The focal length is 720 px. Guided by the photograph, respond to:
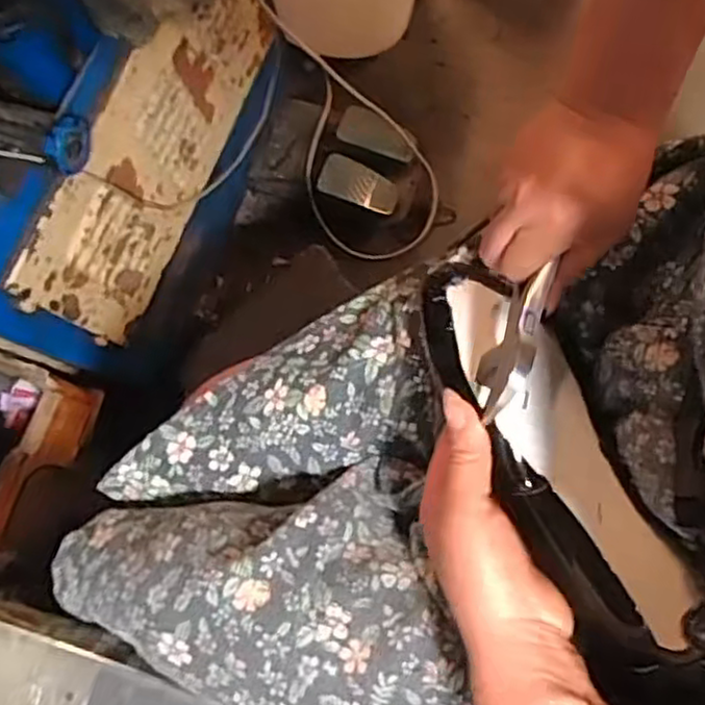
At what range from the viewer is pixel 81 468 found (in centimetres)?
99.0

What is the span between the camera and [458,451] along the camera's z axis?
0.378 m

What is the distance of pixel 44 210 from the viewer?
0.807 meters

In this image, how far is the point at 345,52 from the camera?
4.439 feet

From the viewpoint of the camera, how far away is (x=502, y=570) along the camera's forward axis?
35.6 centimetres

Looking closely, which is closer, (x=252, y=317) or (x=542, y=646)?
(x=542, y=646)

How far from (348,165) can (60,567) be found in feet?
2.934

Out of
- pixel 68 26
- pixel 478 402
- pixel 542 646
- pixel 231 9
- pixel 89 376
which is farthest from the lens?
pixel 89 376

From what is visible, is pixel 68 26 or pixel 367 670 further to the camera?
pixel 68 26

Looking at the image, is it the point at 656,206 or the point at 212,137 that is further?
the point at 212,137

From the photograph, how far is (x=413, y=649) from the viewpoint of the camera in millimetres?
421

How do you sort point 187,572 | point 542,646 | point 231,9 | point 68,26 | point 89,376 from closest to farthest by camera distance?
point 542,646, point 187,572, point 68,26, point 231,9, point 89,376

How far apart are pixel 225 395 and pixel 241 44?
2.381 ft

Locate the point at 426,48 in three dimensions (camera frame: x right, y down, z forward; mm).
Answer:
(152, -625, 1416)

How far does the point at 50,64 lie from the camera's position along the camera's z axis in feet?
2.843

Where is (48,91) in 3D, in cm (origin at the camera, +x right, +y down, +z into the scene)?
(-36.5, -32.2, 90.0)

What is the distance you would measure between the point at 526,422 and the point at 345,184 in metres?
0.930

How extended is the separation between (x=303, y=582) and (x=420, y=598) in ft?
0.221

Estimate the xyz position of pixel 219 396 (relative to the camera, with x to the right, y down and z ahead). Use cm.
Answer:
(-9.0, 2.8, 53.1)

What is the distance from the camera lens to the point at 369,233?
1.313 metres

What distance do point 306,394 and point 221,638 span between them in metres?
0.150

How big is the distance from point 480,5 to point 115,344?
39.80 inches

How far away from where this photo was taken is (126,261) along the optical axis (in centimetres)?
99.1
